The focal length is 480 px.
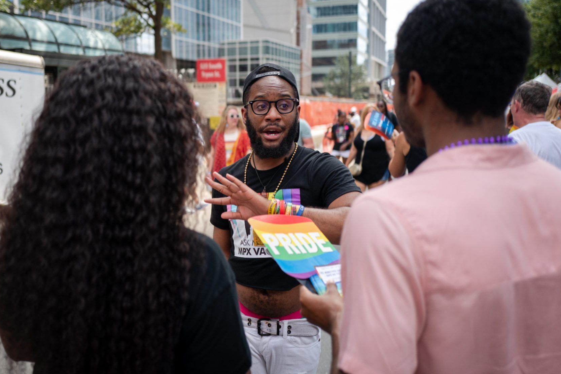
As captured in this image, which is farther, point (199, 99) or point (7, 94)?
point (199, 99)

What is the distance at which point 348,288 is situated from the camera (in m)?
1.05

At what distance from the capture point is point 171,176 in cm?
119

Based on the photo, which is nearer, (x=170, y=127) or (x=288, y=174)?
(x=170, y=127)

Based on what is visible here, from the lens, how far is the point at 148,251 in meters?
1.12

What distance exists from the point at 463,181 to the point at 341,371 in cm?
50

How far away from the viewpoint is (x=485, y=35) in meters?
1.07

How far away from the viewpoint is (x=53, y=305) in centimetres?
110

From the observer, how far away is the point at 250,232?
7.92ft

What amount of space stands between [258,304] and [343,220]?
23.0 inches

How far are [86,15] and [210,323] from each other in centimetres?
3626

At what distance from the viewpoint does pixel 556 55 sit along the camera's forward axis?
859 inches

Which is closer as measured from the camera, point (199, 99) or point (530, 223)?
point (530, 223)

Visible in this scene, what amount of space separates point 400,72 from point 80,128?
79cm

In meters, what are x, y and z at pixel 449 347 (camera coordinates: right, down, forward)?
(0.37, 0.35, 1.05)

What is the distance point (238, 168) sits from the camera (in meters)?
2.67

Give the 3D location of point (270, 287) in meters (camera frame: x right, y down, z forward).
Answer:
(-0.05, 0.48, 2.32)

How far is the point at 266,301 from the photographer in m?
2.33

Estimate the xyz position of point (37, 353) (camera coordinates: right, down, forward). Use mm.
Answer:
(-590, 404, 1163)

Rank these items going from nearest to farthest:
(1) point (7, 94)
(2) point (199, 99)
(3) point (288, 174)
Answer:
(3) point (288, 174) < (1) point (7, 94) < (2) point (199, 99)

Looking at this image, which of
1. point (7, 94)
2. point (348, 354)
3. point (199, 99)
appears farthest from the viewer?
point (199, 99)

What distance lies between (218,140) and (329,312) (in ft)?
22.9

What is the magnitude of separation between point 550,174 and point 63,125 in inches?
46.0
